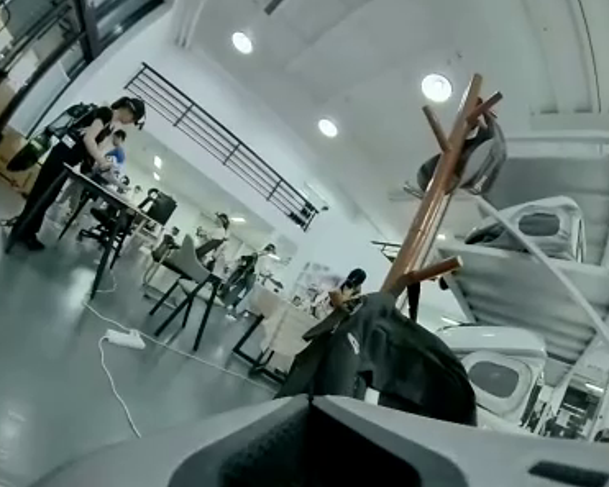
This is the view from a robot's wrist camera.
<question>distance pixel 462,463 and pixel 278,305
In centimeters, please. Just the number.</question>
<answer>200.8</answer>
<question>Pixel 150,317 nearer to the lens than the rack at 435,207? It may not be in the frame, in which case answer "N/A".</question>
<answer>no</answer>
<question>In terms of distance to the camera, which is greater: pixel 519,159 or pixel 176,259?</question>
<answer>pixel 176,259</answer>
